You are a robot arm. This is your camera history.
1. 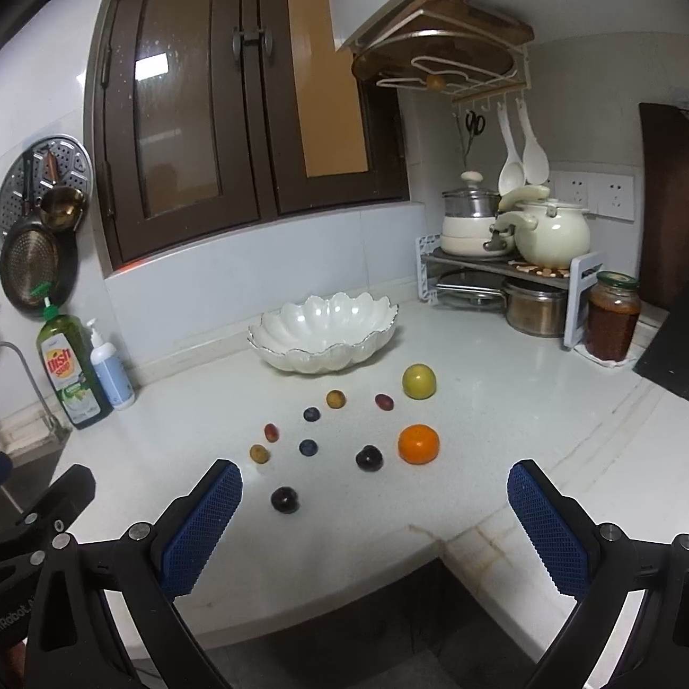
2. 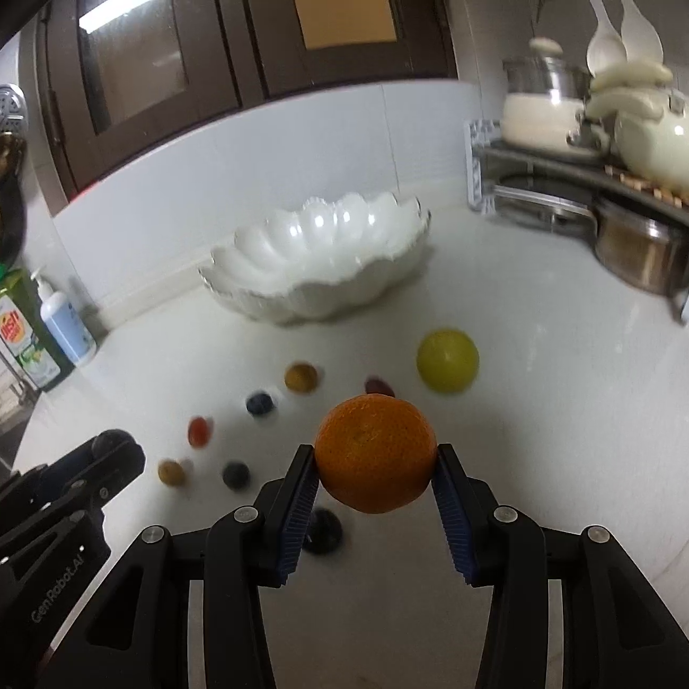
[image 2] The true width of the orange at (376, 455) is 4.3 cm.
